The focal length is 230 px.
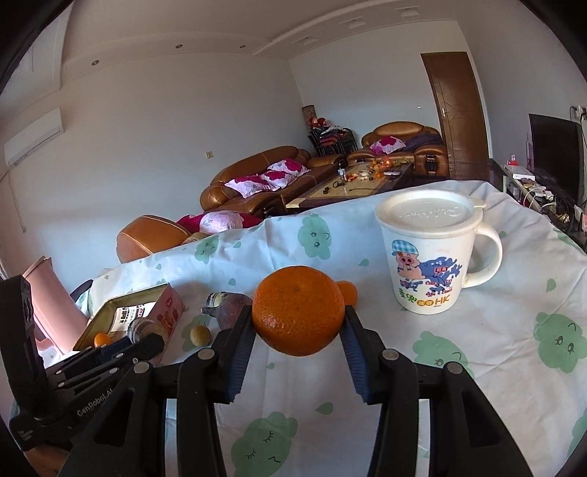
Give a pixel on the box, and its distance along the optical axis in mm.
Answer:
(161, 312), 270 mm

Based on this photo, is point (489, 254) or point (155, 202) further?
point (155, 202)

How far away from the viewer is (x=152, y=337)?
0.159 m

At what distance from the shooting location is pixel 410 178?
1.900 metres

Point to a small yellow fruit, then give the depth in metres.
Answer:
[200, 335], 0.232 metres

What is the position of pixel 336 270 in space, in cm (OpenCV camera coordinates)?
(5.2, 2.3, 28.9)

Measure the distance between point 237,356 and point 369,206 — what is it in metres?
0.277

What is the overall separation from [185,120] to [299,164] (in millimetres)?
1760

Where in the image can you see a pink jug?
[48, 305]

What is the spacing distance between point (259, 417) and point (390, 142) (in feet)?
11.896

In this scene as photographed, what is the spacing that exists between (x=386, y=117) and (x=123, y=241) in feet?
13.992

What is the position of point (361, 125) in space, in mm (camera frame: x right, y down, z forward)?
(1233, -2416, 3672)

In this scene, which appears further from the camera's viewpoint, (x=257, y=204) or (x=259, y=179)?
(x=259, y=179)

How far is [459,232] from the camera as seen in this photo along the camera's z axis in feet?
0.416

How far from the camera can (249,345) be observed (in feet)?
0.325

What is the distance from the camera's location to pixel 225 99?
8.824ft

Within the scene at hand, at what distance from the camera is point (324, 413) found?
138mm

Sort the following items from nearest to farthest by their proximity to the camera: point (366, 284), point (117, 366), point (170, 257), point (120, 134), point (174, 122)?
point (117, 366) → point (366, 284) → point (170, 257) → point (120, 134) → point (174, 122)

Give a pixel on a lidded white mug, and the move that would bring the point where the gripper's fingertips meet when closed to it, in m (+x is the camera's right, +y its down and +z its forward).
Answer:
[429,253], offset (0.099, -0.036, 0.018)

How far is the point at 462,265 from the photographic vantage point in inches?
5.87

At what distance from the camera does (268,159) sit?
3.092 m
